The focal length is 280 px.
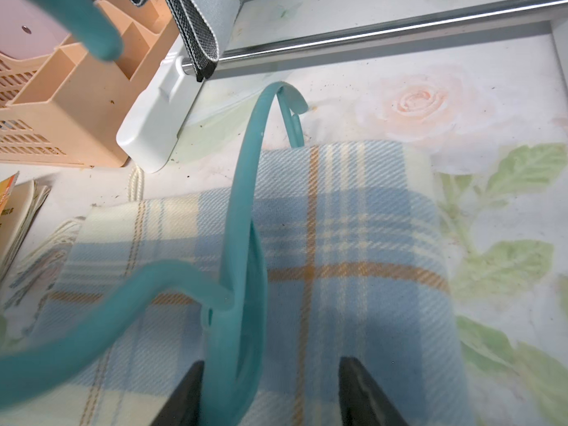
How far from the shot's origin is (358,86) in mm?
269

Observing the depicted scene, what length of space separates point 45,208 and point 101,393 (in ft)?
0.809

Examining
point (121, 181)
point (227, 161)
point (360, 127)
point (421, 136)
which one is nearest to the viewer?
point (421, 136)

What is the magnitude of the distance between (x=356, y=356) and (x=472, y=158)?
15.2cm

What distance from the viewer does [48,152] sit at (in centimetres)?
32.6

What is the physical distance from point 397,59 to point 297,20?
15.5 centimetres

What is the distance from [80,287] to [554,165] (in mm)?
353

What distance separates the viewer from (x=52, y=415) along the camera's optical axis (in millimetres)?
181

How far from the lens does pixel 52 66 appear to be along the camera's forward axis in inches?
11.03

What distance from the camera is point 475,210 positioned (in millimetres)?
186

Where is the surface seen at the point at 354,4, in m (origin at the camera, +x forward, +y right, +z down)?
(0.338, 0.084, -0.233)

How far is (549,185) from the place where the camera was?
18.1 centimetres

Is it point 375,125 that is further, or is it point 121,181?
point 121,181

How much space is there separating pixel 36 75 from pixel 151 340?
0.280m

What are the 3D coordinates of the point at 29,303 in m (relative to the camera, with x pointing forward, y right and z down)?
(0.255, -0.245, 0.081)

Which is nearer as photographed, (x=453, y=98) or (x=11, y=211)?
(x=453, y=98)

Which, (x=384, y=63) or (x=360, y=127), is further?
(x=384, y=63)

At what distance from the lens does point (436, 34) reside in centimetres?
23.8

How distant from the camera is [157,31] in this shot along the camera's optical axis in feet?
1.214

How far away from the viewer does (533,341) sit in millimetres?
148

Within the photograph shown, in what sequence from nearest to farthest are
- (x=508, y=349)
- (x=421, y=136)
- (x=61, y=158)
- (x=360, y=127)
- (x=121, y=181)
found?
(x=508, y=349) → (x=421, y=136) → (x=360, y=127) → (x=121, y=181) → (x=61, y=158)

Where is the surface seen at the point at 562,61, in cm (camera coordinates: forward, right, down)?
(21.4, 20.2, -10.3)

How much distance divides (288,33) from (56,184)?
0.341m
